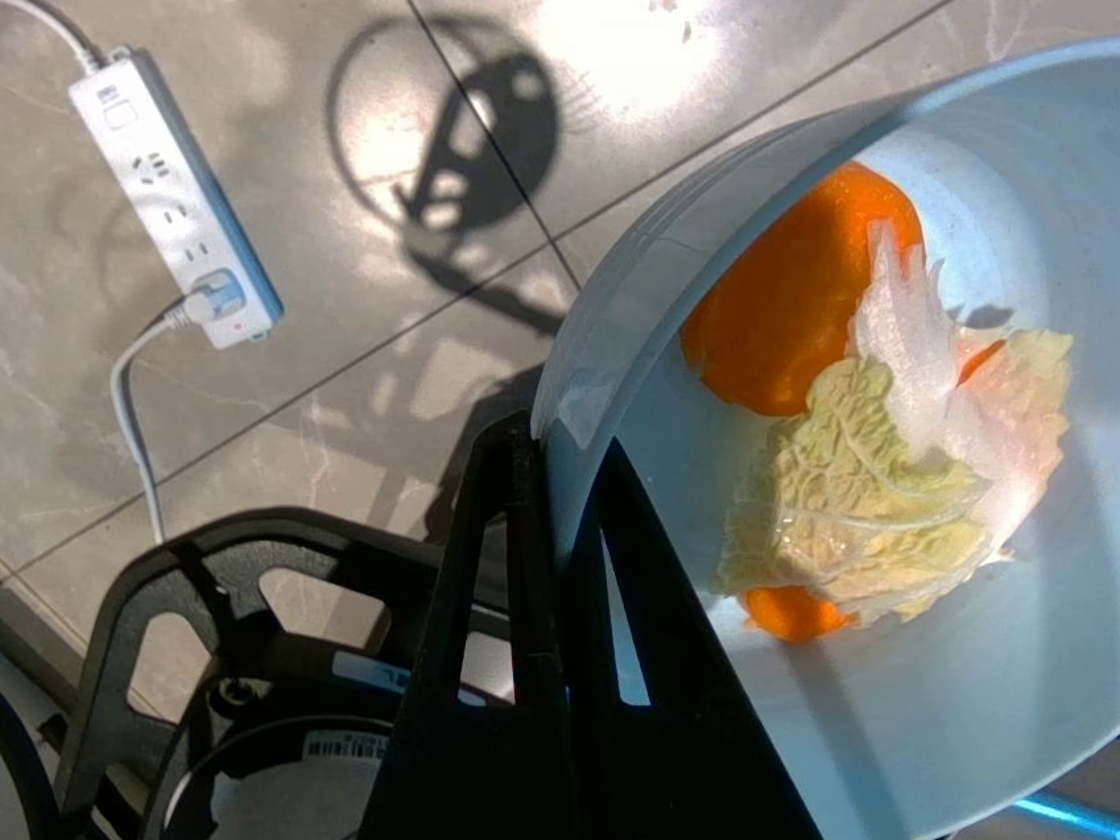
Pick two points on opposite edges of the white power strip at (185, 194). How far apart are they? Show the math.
Physical size ≈ 6.0 cm
Edges: (141, 219), (214, 179)
Size in the image = √((214 - 141)² + (219 - 179)²) = 83 px
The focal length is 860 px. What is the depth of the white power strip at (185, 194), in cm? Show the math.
Distance = focal length × physical size / size in the image = 860 × 6.0 / 83 = 62.2 cm
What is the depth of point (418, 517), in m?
0.771
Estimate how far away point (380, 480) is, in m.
0.754
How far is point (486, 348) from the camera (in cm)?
69.4
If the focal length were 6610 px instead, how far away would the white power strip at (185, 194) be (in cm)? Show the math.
Distance = focal length × physical size / size in the image = 6610 × 6.0 / 83 = 477.8 cm
